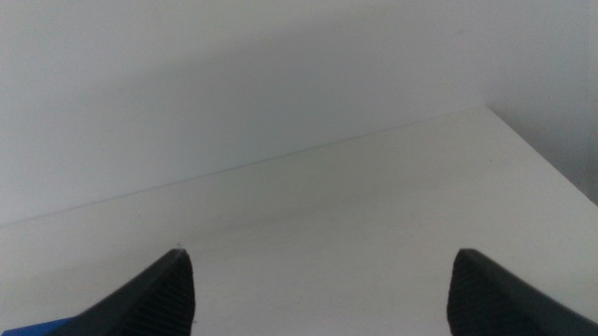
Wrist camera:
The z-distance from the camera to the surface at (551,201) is 40.4 centimetres.
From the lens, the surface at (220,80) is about 61.7 centimetres away.
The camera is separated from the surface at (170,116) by 64.7 centimetres.
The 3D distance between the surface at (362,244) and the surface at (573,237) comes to 18.1 centimetres.
